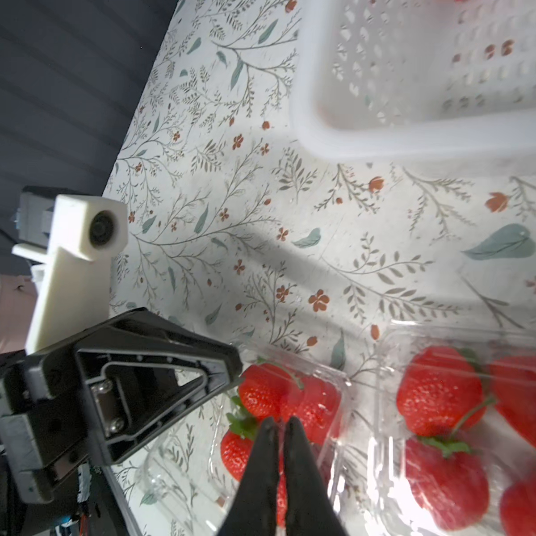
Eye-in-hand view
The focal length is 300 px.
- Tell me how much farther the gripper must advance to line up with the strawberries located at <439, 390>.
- It's 4.3 centimeters.
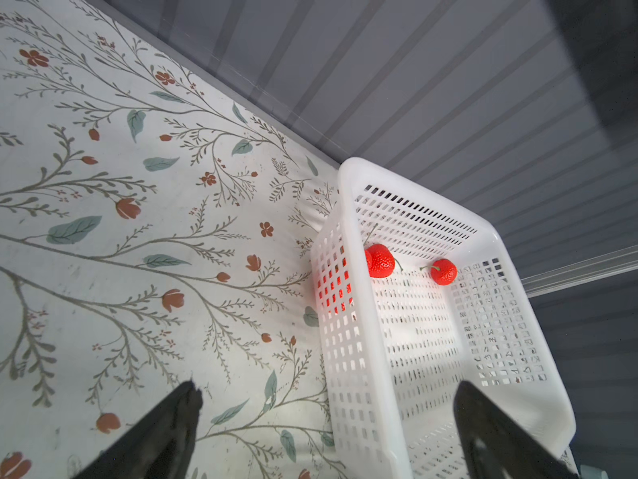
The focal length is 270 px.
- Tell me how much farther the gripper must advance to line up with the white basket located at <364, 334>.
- It's 6.5 centimeters.
